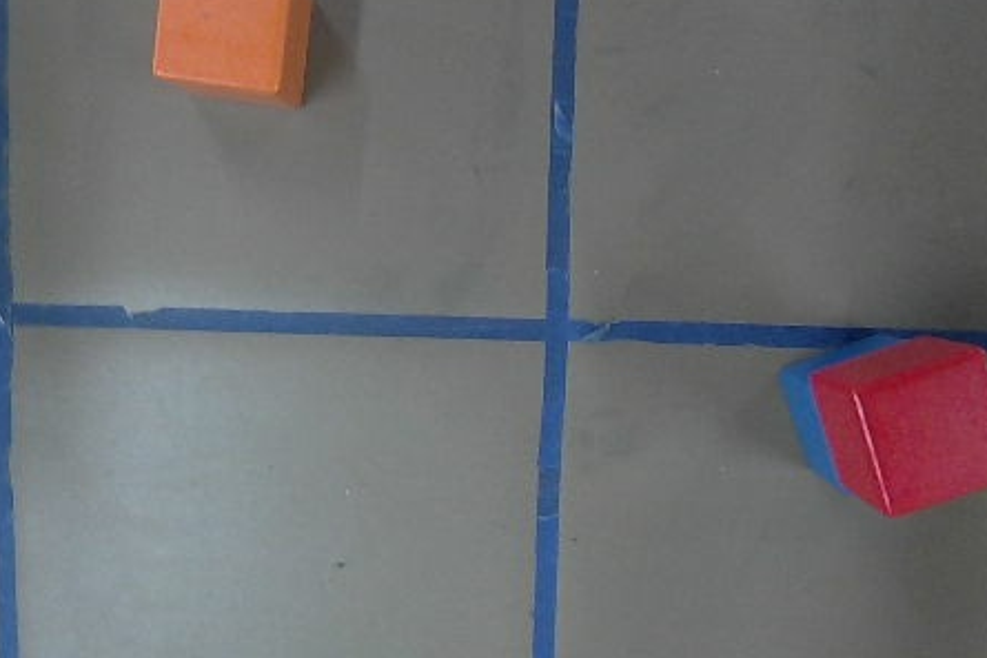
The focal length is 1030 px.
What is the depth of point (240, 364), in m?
0.455
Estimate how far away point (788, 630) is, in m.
0.467
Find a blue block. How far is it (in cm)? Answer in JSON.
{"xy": [797, 375], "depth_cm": 43.2}
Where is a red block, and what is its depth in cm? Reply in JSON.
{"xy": [910, 410], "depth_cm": 36.2}
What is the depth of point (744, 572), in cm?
46.4
